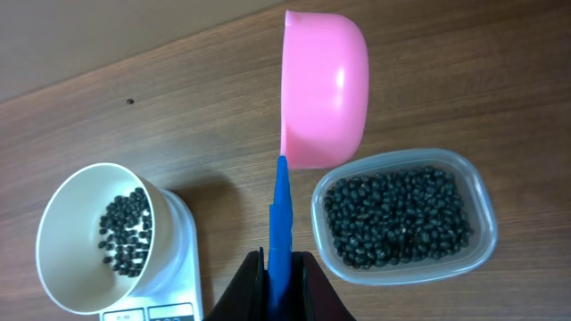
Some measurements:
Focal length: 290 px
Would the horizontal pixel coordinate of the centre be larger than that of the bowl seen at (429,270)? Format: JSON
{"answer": "no"}

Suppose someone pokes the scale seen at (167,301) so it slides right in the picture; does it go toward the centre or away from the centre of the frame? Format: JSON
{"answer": "toward the centre"}

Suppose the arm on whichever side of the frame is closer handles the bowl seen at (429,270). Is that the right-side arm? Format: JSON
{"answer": "yes"}

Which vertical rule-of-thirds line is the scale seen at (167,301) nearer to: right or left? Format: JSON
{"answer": "left"}

